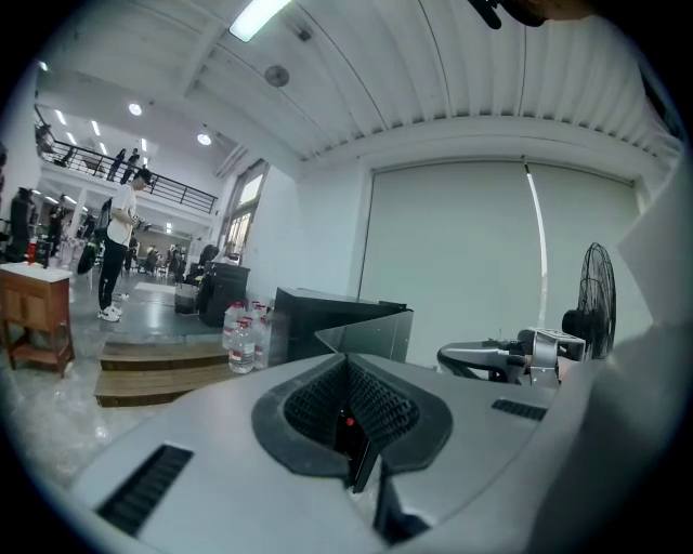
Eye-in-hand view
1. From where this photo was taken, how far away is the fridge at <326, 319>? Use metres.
0.482
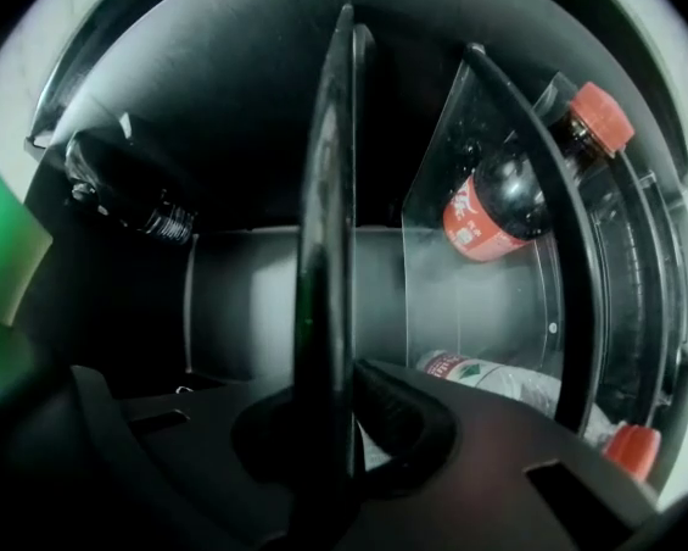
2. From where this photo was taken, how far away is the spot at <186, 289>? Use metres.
0.313
